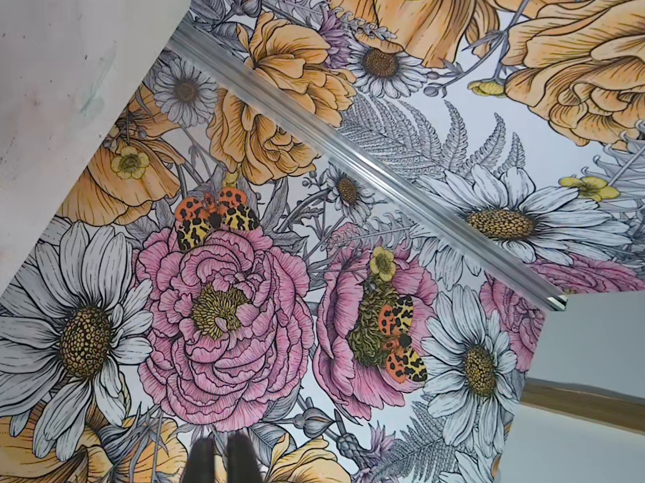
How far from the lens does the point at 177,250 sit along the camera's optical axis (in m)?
0.71

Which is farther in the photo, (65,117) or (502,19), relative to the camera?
(502,19)

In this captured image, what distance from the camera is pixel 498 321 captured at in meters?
1.01

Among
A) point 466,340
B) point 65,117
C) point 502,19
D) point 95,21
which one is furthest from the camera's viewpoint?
point 466,340

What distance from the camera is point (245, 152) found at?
0.79 meters

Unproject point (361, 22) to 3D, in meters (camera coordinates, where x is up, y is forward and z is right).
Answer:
(0.283, 0.597, 0.048)

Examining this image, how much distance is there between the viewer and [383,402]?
86.1cm

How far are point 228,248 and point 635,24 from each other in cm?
58.0

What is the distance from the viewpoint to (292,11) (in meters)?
0.62

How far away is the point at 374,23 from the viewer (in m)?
0.59

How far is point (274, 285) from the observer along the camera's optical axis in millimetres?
785

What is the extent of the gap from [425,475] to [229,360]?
0.44 meters

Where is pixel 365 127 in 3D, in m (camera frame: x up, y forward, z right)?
(0.197, 0.803, 0.068)

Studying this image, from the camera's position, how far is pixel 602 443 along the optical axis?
1980 mm

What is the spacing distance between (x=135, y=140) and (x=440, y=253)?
0.65 meters

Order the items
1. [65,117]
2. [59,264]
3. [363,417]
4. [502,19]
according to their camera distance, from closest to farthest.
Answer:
[65,117] < [502,19] < [59,264] < [363,417]

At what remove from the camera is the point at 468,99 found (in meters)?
0.66

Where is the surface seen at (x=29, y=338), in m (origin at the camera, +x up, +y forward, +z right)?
(-0.145, 0.581, -0.459)

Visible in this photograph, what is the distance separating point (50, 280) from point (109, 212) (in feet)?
0.46

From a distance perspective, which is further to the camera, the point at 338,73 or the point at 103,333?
the point at 338,73

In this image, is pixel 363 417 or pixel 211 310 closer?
pixel 211 310

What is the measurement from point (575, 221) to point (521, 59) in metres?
0.35

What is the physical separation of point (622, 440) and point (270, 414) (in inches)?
67.45
